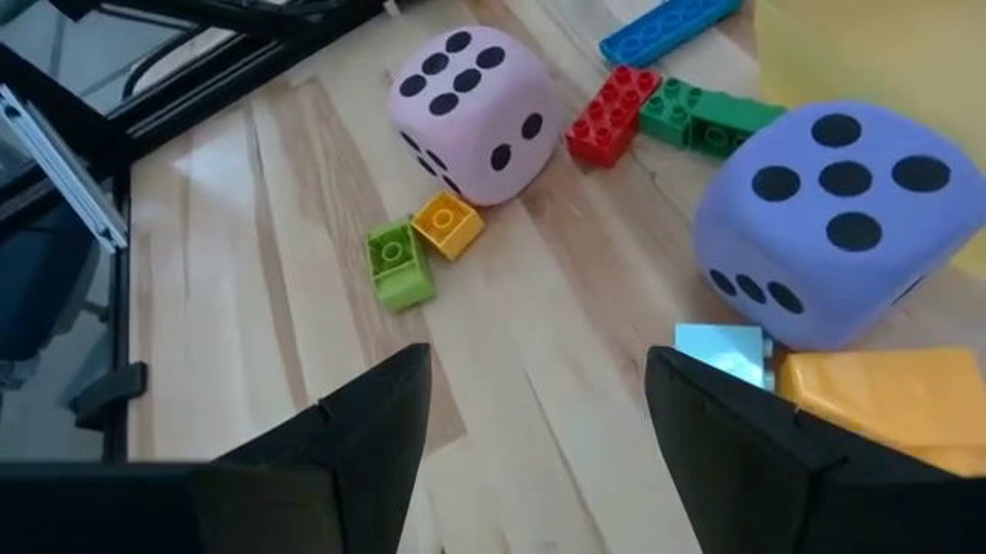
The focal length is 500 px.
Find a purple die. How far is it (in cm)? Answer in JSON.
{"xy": [834, 216], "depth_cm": 18.4}
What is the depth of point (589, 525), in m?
0.236
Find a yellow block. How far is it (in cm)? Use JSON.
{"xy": [878, 391], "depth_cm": 19.6}
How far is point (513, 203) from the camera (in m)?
0.331
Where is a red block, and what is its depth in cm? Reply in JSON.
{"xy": [612, 114], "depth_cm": 31.0}
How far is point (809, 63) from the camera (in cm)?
24.6
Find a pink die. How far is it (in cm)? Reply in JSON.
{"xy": [469, 106], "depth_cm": 27.0}
